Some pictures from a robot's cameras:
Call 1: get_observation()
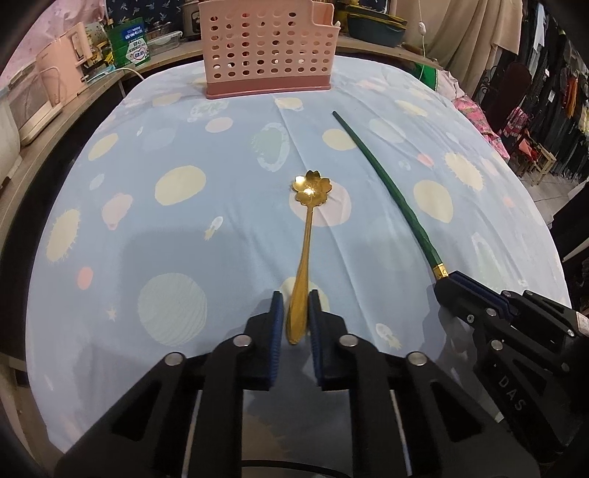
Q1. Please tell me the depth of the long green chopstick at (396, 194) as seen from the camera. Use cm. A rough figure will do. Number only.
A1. 17

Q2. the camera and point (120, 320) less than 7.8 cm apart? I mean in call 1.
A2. No.

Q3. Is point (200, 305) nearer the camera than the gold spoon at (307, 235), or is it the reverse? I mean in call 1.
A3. point (200, 305)

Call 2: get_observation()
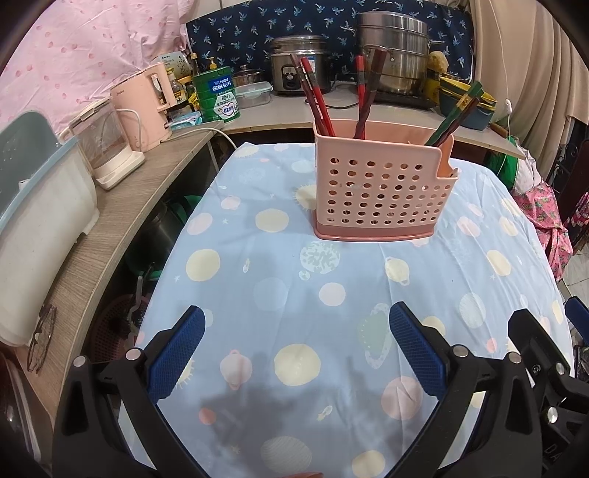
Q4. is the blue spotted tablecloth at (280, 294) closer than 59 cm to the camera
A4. Yes.

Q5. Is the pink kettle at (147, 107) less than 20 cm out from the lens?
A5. No.

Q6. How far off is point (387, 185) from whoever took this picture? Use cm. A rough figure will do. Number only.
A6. 23

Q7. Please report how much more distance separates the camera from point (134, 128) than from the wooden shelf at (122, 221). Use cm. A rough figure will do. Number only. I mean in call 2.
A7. 14

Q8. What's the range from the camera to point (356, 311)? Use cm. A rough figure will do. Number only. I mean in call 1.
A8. 12

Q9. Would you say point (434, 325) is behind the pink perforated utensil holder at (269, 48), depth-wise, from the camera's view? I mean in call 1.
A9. No.

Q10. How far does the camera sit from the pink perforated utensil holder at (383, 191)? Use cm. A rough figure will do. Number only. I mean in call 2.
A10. 24

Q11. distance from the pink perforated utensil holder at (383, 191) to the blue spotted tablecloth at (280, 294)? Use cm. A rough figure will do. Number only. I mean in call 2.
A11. 17

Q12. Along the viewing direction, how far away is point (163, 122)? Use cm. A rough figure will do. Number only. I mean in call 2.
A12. 53

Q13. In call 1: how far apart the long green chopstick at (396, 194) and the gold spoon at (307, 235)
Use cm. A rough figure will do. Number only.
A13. 9

